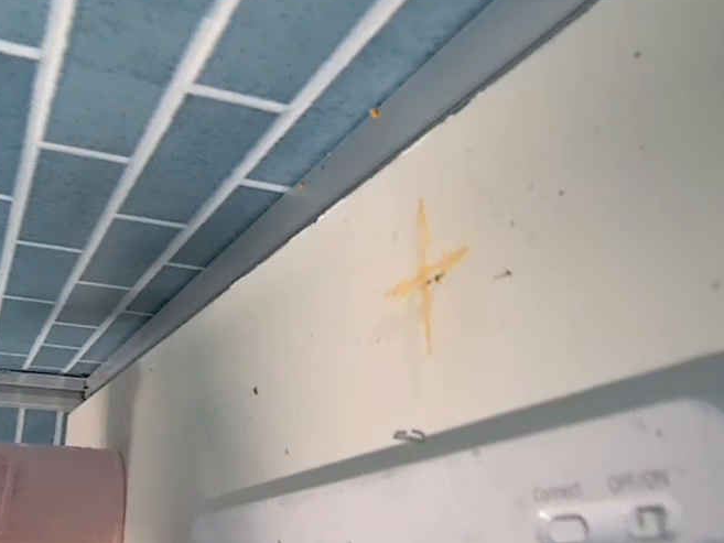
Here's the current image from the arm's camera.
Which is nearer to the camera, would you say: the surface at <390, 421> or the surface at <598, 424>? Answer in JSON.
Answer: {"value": "surface at <598, 424>"}
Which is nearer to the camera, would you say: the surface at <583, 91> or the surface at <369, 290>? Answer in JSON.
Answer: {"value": "surface at <583, 91>"}
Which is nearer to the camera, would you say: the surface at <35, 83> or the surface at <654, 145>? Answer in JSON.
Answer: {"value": "surface at <654, 145>"}
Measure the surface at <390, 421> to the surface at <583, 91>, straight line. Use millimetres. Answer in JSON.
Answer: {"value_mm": 83}
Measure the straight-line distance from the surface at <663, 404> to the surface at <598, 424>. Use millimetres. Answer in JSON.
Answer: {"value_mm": 12}
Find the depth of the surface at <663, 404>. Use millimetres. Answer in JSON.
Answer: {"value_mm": 118}
